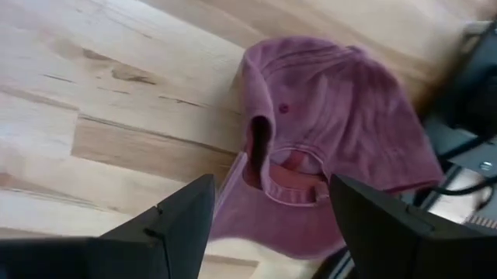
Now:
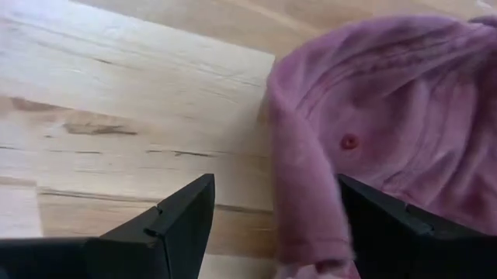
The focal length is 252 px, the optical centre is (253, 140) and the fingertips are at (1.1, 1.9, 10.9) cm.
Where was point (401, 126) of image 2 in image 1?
[312, 100]
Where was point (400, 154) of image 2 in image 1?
[311, 117]
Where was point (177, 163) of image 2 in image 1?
[177, 108]
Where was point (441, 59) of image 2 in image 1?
[330, 63]
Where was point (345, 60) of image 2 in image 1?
[282, 56]
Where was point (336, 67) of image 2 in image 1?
[277, 60]
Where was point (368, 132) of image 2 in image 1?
[295, 103]
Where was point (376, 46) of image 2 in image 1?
[297, 51]
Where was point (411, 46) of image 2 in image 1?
[314, 53]
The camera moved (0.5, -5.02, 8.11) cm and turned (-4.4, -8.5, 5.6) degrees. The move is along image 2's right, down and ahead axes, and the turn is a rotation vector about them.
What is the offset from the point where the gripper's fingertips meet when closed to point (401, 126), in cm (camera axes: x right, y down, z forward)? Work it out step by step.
Match in image 1: (312, 100)
Lens distortion: small
Corrected for the turn = (312, 100) rotated by (4.4, 8.5, -5.6) degrees = (349, 70)
Disparity in y = 70 - 126 = -56 px
Pixels from centre = 70 - 140 = -70 px
Depth = (focal length * move down - pixels from centre * move ahead) / disparity = (252 * (-5.02) - (-70) * 8.11) / (-56) = (-1265.04 - (-567.7)) / (-56) = -697.34 / (-56) = 12.5 cm
Right of the camera = (x - centre x) * depth / focal length = (401 - 253) * 12.5 / 252 = 7.3 cm
Down from the camera = (y - centre y) * depth / focal length = (126 - 140) * 12.5 / 252 = -0.7 cm
Offset = (right, down, depth) - fingertips = (7.3, -0.7, 12.5) - (1.1, 1.9, 10.9) = (6.2, -2.6, 1.6) cm
Between the fingers? no
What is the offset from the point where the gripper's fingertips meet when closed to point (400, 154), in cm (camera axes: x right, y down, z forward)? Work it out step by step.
Match in image 1: (311, 117)
Lens distortion: small
Corrected for the turn = (311, 117) rotated by (4.4, 8.5, -5.6) degrees = (349, 88)
Disparity in y = 88 - 154 = -66 px
Pixels from centre = 88 - 140 = -52 px
Depth = (focal length * move down - pixels from centre * move ahead) / disparity = (252 * (-5.02) - (-52) * 8.11) / (-66) = (-1265.04 - (-421.72)) / (-66) = -843.32 / (-66) = 12.8 cm
Right of the camera = (x - centre x) * depth / focal length = (400 - 253) * 12.8 / 252 = 7.5 cm
Down from the camera = (y - centre y) * depth / focal length = (154 - 140) * 12.8 / 252 = 0.7 cm
Offset = (right, down, depth) - fingertips = (7.5, 0.7, 12.8) - (1.1, 1.9, 10.9) = (6.4, -1.2, 1.9) cm
Between the fingers? no
